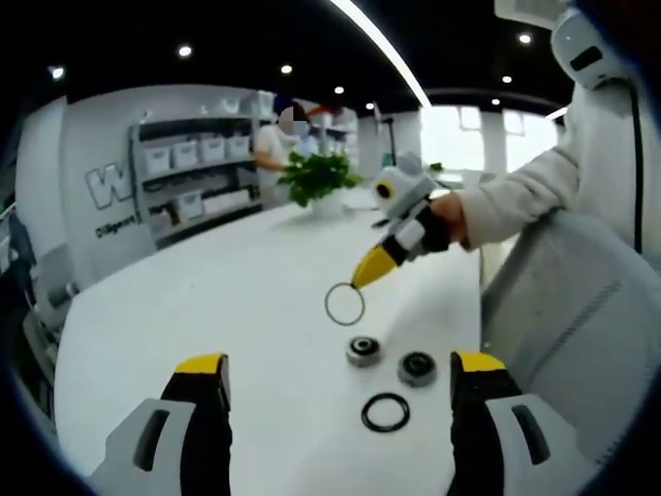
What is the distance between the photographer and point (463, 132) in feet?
11.84

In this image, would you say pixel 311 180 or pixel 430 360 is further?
pixel 311 180

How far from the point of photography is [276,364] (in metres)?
0.24

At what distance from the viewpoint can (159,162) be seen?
1.41 metres

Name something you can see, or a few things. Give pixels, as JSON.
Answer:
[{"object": "held ring", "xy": [346, 304]}, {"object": "loose ring", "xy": [384, 412]}]

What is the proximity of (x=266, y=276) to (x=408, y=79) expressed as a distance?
12.867ft

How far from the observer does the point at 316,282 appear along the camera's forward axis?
16.99 inches

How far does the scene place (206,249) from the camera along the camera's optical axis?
0.73 meters

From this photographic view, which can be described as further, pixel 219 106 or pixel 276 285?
pixel 219 106

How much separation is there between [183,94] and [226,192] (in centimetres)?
155.9

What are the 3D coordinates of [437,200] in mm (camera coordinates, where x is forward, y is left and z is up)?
(254, -129, 67)

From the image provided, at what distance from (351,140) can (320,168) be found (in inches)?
148.45

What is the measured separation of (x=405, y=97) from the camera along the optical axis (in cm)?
397.6

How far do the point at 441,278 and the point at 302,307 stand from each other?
0.27m

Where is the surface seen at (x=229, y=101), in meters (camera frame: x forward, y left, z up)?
(1.876, 1.228, 1.758)

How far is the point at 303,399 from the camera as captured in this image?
19.3 centimetres

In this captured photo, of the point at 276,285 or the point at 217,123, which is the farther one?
the point at 217,123

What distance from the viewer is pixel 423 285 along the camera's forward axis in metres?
0.38
